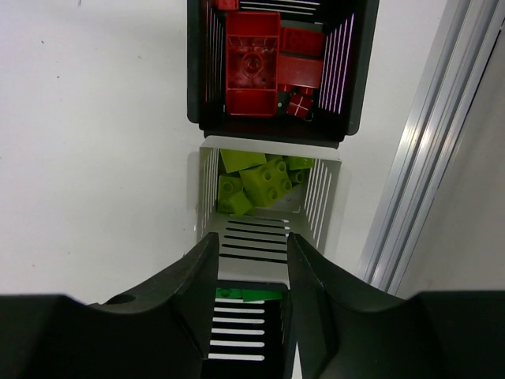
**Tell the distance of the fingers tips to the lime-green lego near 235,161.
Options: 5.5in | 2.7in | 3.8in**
3.8in

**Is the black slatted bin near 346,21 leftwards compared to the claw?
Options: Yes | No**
No

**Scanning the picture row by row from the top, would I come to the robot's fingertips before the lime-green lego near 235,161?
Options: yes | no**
no

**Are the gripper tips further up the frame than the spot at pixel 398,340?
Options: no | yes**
yes

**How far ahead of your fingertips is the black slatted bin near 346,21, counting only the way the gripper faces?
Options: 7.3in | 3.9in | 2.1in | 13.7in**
3.9in

